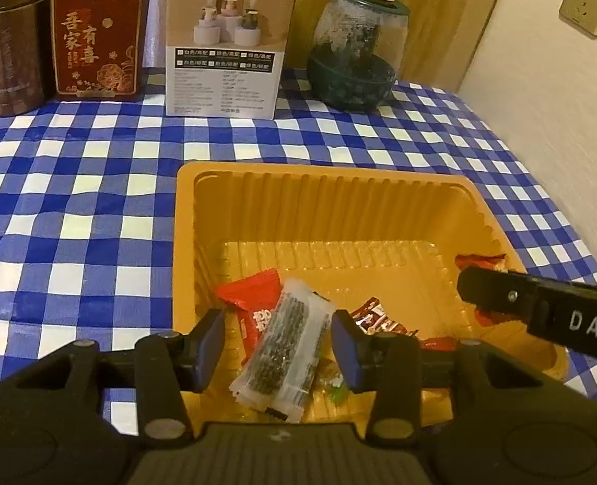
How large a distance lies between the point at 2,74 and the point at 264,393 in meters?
0.435

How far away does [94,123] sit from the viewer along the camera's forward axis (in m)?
0.387

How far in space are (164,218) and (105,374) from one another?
25.5 cm

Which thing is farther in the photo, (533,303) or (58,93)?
(58,93)

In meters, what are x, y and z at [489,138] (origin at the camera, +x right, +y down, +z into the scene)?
(0.319, -0.168, 0.577)

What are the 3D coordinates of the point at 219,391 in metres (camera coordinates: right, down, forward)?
(-0.050, 0.097, 0.234)

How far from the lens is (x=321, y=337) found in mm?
247

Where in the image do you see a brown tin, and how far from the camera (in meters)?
[8, 34], 0.292 meters

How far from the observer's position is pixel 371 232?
35.3 centimetres

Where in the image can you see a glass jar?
[358,48]

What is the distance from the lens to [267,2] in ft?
1.121

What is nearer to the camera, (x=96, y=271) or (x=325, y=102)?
(x=96, y=271)

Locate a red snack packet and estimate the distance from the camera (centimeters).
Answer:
[250, 297], 26.2 centimeters

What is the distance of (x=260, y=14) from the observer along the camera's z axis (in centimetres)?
35.1

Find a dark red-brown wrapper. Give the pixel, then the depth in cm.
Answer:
(381, 315), 29.1 cm

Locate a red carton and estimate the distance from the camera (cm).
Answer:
[97,43], 35.6 cm

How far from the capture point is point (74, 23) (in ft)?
1.078

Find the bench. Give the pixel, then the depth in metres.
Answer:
[28, 205], 0.290 metres

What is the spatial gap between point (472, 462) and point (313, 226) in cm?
28.9

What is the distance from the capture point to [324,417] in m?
0.240

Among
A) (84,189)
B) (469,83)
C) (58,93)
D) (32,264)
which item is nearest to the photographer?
(32,264)

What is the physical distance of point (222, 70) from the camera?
1.298ft
